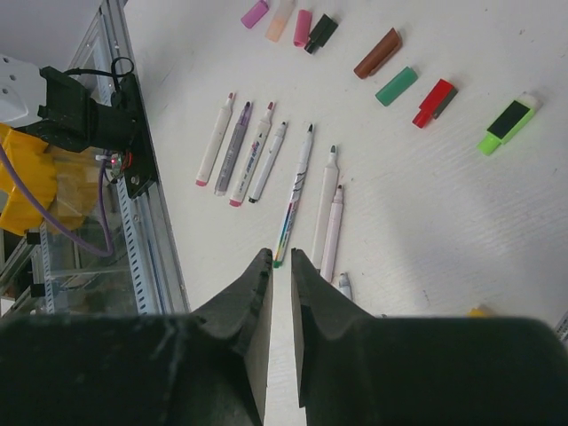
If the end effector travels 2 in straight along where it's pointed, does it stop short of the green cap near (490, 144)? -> Yep
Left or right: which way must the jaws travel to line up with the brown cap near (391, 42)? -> The answer is right.
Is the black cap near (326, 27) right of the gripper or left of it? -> Confirmed: right.
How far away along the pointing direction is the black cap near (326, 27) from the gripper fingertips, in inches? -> Something like 9.2 in.
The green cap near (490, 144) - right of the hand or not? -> Yep
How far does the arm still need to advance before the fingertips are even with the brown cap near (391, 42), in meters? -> 0.185 m or so.
